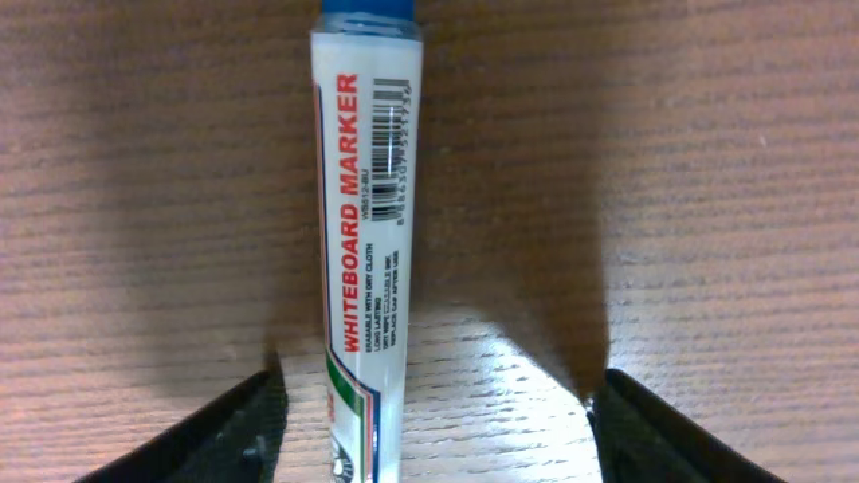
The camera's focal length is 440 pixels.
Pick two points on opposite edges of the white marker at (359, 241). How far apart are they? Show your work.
Actual size: about 1.4 cm
Endpoints: (322, 241), (411, 241)
Size in the image = 411 - 322 = 89 px
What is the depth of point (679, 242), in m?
0.086
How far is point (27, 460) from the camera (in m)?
0.102
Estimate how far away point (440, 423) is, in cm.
10.1
